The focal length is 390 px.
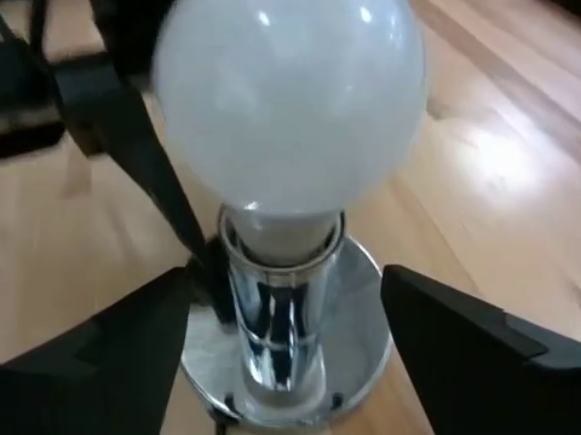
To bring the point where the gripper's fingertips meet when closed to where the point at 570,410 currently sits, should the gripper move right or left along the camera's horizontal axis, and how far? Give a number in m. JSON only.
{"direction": "right", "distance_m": 0.036}

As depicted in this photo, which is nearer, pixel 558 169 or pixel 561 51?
pixel 558 169

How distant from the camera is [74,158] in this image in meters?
0.24

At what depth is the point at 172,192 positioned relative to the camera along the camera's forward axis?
151mm

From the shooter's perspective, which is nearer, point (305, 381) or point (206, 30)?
point (206, 30)

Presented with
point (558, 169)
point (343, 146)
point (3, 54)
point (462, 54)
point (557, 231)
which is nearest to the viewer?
point (343, 146)

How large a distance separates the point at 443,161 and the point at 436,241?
2.48 inches

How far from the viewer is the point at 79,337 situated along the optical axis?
6.3 cm

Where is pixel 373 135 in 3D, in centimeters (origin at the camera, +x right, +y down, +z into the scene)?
(1.7, -1.7, 8.2)

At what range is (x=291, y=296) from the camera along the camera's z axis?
0.12 m

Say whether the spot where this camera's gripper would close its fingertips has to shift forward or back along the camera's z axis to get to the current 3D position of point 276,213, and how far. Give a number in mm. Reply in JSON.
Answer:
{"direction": "back", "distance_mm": 23}

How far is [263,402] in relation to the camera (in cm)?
15.9

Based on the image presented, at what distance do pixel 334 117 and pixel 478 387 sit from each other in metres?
0.06

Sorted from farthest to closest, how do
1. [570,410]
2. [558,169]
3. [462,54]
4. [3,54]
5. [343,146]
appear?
1. [462,54]
2. [558,169]
3. [3,54]
4. [343,146]
5. [570,410]

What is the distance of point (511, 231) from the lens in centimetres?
22.2

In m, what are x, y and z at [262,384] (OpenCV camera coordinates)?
(-0.011, 0.065, 0.153)

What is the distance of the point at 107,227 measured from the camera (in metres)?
0.21

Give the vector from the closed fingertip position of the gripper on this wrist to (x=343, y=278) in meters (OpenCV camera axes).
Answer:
(0.024, 0.013, 0.088)

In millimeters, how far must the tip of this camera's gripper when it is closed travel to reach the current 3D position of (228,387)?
83

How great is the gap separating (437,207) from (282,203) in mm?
169

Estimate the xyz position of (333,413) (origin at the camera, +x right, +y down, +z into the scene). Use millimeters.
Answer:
(17, 78, 158)

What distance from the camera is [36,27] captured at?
13.9 cm

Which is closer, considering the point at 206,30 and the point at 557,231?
the point at 206,30

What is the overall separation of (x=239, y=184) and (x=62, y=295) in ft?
0.51

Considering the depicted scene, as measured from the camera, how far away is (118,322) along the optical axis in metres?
0.07

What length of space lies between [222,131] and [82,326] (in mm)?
45

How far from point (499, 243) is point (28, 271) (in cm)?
24.9
